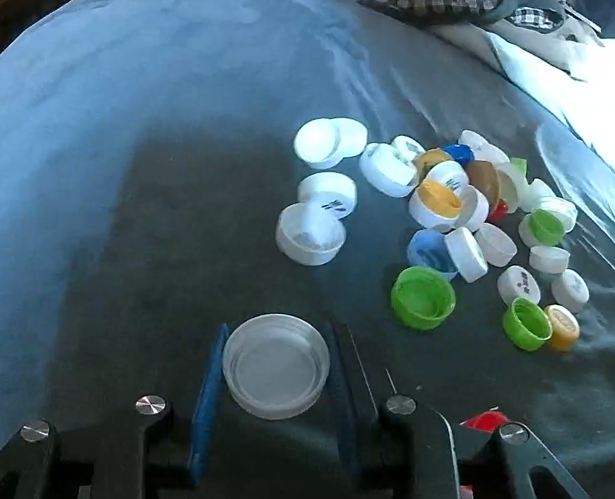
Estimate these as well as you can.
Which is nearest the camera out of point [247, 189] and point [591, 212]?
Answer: point [247, 189]
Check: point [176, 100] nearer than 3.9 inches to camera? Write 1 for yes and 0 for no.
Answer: 0
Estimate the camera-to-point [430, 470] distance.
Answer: 2.4 inches
